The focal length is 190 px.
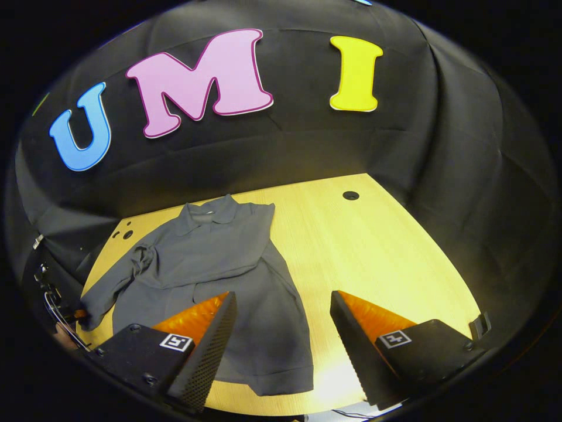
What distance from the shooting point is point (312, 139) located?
21.05 inches

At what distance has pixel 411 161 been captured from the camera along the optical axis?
0.628 metres

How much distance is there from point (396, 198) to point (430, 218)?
197 mm

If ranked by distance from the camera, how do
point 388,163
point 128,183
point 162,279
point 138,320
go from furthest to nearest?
point 388,163 → point 128,183 → point 162,279 → point 138,320

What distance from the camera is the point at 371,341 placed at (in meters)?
0.065

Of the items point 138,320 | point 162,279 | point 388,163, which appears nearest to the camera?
point 138,320

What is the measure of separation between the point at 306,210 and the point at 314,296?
0.953 feet

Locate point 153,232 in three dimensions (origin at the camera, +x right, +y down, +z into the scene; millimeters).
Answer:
(-428, 78, 528)

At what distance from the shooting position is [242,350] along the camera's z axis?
22.2cm

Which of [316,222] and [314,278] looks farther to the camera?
[316,222]

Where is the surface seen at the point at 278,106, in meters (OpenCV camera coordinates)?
(-0.004, -0.314, 0.434)

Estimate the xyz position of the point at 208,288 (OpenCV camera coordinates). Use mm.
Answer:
(-151, 181, 342)

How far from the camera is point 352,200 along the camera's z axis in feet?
1.816

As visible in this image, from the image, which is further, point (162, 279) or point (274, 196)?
point (274, 196)

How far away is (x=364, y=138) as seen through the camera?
559 millimetres

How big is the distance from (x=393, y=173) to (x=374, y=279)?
1.863 feet

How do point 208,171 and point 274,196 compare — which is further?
point 274,196

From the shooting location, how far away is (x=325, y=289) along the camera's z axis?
320mm

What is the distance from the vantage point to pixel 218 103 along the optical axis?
385 mm

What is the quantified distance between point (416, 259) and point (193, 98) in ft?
2.223

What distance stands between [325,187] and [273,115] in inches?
12.61

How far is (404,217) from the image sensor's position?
45.4cm

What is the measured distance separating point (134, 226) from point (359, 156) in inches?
36.53
